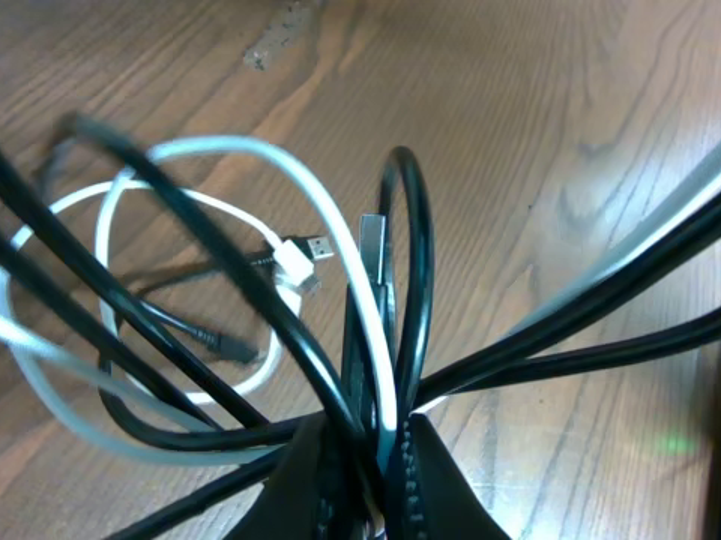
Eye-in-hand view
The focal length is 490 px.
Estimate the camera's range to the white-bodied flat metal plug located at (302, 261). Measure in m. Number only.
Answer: 0.262
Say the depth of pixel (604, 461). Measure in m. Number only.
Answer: 0.311
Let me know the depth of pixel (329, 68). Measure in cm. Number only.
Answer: 31.8
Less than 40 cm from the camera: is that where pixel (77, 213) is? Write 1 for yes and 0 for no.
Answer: 1
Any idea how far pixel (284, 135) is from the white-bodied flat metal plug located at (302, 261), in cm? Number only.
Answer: 8.1
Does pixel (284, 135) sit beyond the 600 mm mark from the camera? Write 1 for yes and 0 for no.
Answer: 0
